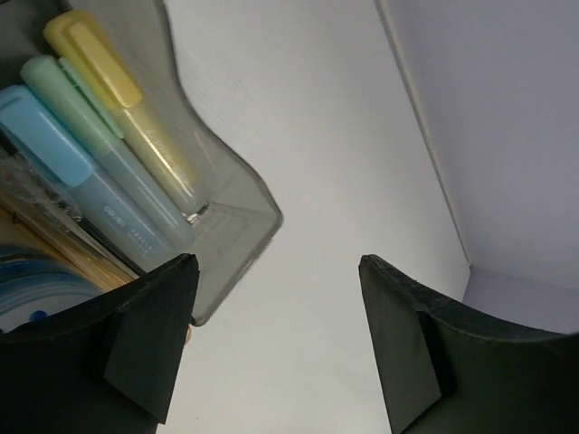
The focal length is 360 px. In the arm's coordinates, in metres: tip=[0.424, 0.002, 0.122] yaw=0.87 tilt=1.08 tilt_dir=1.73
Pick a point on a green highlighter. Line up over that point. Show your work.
Green highlighter: pixel (52, 79)
Going straight down, the gripper lands at: (160, 234)
Offset right in the image ≈ -0.051 m
Offset up in the image ≈ 0.077 m
Image right, in the arm's axes = (cos(yaw), sin(yaw)) = (cos(0.87), sin(0.87)) = (0.645, 0.764)
Image up, in the arm's axes = (-sin(yaw), cos(yaw)) = (-0.764, 0.645)
Move = offset right × image right + offset up × image up = -0.051 × (0.645, 0.764) + 0.077 × (-0.764, 0.645) = (-0.092, 0.011) m
Target = tip + move = (0.424, 0.002) + (-0.092, 0.011) = (0.332, 0.013) m
Length of the move = √((-0.092)² + 0.011²) = 0.093 m
Lined up before the move (within 0.02 m)? 0.093 ≥ 0.02, so no
